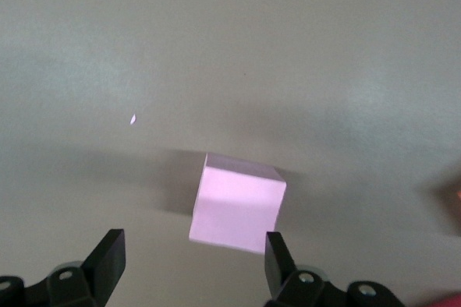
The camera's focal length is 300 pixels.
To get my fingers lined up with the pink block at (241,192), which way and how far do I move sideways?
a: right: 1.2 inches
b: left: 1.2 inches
a
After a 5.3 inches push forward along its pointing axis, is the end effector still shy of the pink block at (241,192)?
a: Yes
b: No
b
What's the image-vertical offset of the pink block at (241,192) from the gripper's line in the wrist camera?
up: 0.6 inches
